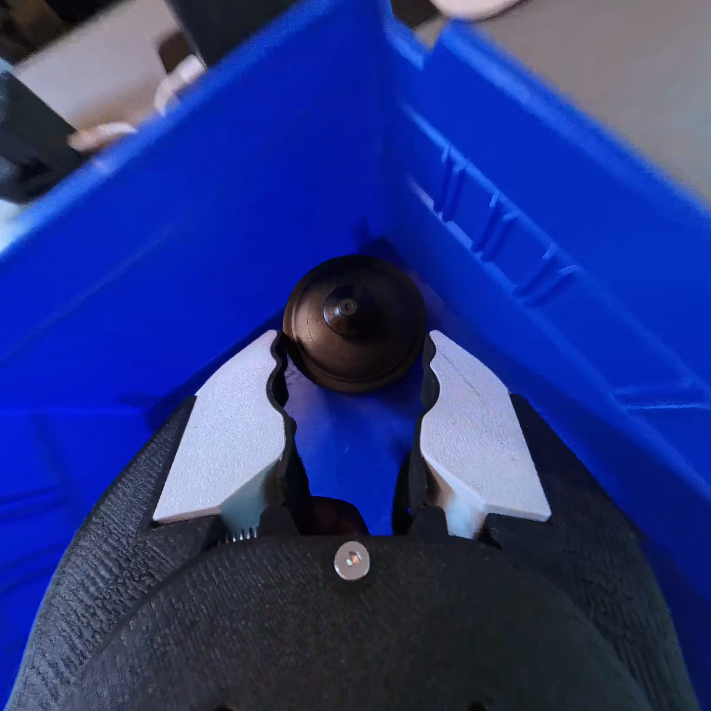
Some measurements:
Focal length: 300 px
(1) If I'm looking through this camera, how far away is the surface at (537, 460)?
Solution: Approx. 7.0 cm.
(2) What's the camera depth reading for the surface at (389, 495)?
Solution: Approx. 15.0 cm.
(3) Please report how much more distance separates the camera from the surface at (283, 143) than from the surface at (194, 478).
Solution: Approx. 4.0 cm.
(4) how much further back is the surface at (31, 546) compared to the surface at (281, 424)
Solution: Approx. 2.6 cm.
